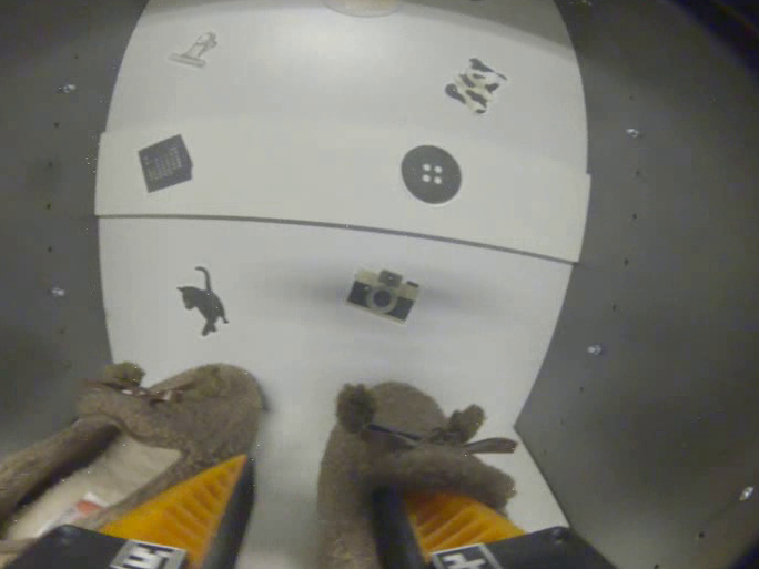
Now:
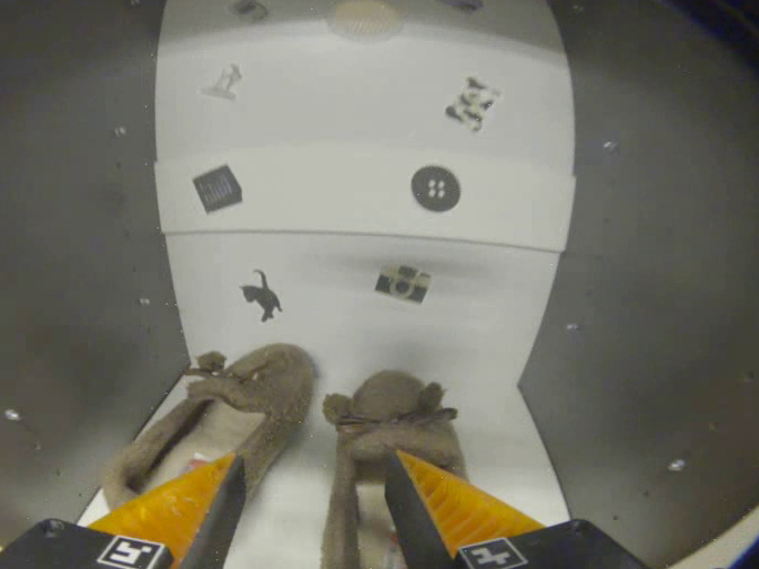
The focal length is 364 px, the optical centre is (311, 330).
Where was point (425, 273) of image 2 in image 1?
[412, 281]
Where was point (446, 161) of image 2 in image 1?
[445, 143]
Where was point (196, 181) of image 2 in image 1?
[143, 153]
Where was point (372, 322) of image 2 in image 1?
[341, 340]
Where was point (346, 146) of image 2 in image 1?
[326, 120]
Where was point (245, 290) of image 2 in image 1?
[185, 292]
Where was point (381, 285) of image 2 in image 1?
[356, 294]
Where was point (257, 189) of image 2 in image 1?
[213, 165]
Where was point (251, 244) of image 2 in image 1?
[198, 233]
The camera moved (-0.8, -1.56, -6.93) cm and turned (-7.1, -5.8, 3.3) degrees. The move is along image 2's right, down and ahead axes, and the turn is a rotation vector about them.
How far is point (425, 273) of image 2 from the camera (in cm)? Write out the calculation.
Same point in image 1: (412, 281)
Lens distortion: too large to triangulate
Depth by eye ≈ 28.3 cm
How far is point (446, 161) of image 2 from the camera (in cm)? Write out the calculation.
Same point in image 1: (445, 143)
Lens distortion: too large to triangulate
Depth by eye ≈ 23.1 cm
